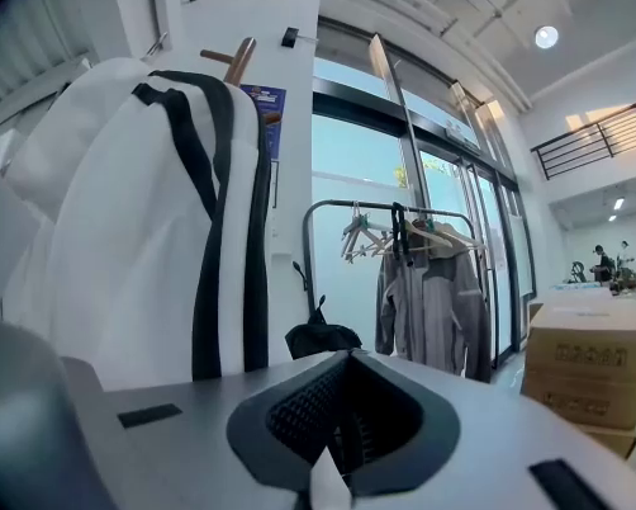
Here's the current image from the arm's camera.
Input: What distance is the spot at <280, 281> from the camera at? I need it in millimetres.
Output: Around 710mm
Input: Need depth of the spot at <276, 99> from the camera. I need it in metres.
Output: Around 0.781m
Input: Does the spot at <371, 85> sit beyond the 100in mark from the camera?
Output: No
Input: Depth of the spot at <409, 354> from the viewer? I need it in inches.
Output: Around 33.1in
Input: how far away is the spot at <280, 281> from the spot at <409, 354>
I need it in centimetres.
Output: Around 74.0cm
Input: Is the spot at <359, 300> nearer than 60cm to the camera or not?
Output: No
